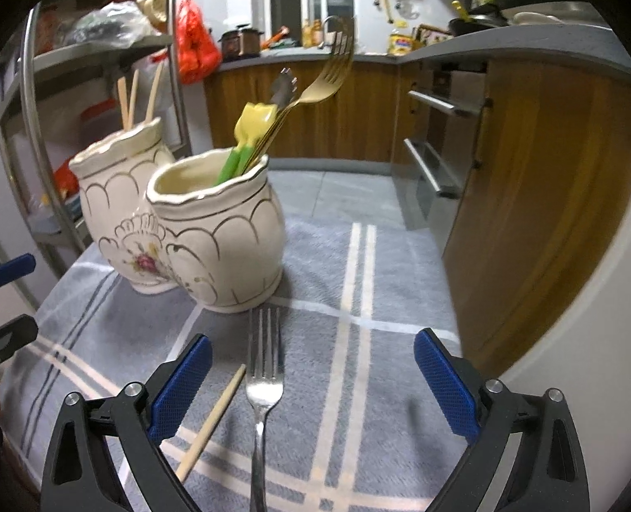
How far is it from the spot at pixel x=343, y=455 over to the spot at pixel x=304, y=238 (inches)? A rough figure will do.
7 inches
Which of the spot at pixel x=333, y=344 or the spot at pixel x=343, y=455 is the shorter distance from the camera?
the spot at pixel x=343, y=455
In terms of distance to the camera, which is greater: the spot at pixel x=424, y=333 or the spot at pixel x=304, y=238?
the spot at pixel x=304, y=238
